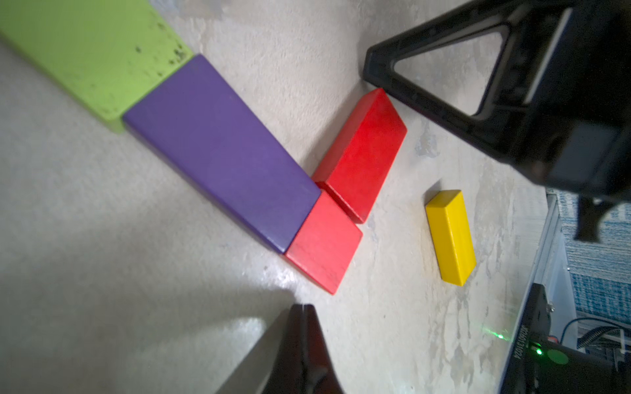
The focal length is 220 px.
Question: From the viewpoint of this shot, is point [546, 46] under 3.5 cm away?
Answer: nope

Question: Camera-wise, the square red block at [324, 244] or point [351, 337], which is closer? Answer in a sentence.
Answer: The square red block at [324, 244] sits closer.

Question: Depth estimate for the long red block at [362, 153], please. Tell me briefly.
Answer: Maybe 10.6 cm.

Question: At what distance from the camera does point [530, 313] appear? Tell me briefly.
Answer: 28.1 cm, roughly.

